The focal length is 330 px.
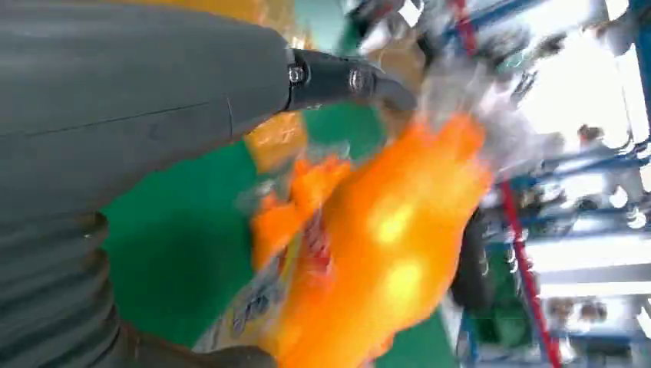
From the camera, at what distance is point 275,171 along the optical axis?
0.47 metres

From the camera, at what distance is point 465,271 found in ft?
3.38

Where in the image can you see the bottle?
(384,253)

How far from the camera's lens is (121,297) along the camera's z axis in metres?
0.27

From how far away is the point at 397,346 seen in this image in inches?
27.98

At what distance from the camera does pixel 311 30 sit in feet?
2.17
